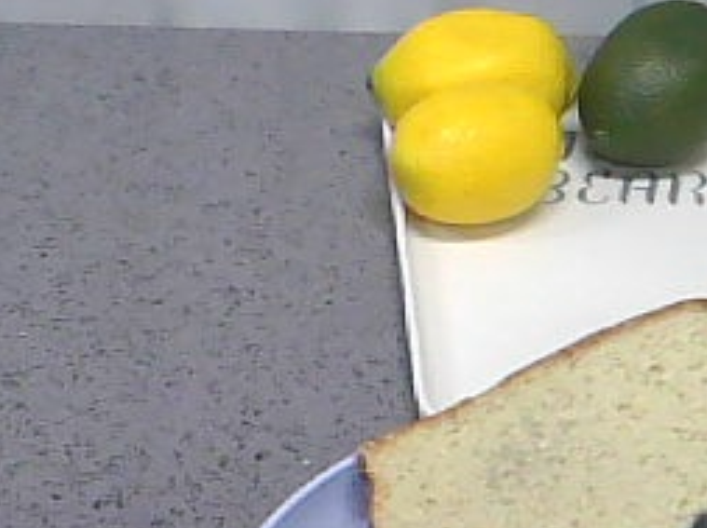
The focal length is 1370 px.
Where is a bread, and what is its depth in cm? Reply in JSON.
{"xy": [535, 507], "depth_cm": 34.6}
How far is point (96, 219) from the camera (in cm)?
57.4
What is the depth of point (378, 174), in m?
0.610
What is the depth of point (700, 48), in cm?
58.3
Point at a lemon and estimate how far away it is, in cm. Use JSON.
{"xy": [479, 146], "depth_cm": 54.1}
